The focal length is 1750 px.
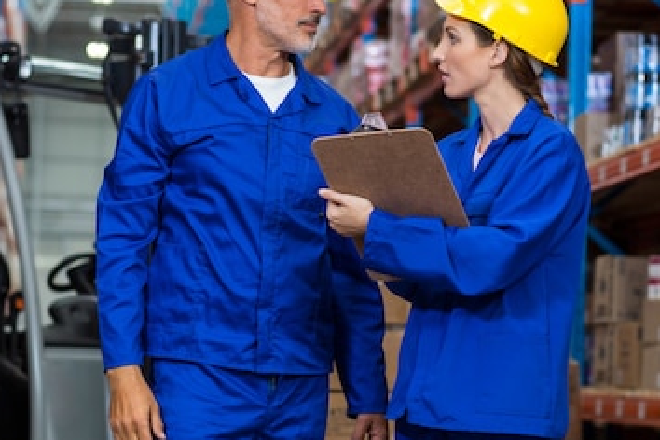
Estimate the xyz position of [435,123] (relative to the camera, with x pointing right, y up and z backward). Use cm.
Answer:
(74, 67, -1226)

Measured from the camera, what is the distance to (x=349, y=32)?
44.3 feet

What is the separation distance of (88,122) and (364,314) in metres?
35.7

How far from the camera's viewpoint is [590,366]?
26.9ft

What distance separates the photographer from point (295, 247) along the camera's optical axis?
3608 millimetres

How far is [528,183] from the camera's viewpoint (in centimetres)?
327

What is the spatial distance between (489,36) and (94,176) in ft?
116

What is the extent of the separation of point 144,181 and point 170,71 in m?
0.26

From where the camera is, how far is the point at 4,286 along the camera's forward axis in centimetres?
619

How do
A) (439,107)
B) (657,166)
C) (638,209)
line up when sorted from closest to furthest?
(657,166)
(638,209)
(439,107)

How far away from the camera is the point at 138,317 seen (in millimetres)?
3529

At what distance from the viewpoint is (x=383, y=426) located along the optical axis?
3.76 meters

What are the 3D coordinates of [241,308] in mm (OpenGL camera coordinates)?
(-178, -178, -3517)

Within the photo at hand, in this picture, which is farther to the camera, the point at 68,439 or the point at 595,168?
the point at 595,168

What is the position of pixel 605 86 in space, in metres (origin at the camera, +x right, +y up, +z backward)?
(1.21, 0.58, -7.68)

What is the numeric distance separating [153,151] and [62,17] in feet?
117

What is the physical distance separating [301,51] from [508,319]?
31.1 inches

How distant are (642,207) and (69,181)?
30.2 m

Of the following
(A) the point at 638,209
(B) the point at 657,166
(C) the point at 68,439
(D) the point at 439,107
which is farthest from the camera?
(D) the point at 439,107

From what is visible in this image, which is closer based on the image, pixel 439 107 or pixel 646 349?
pixel 646 349

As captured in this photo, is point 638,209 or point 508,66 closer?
point 508,66

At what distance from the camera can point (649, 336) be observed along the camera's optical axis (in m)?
6.89

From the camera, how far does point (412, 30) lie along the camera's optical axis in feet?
35.0
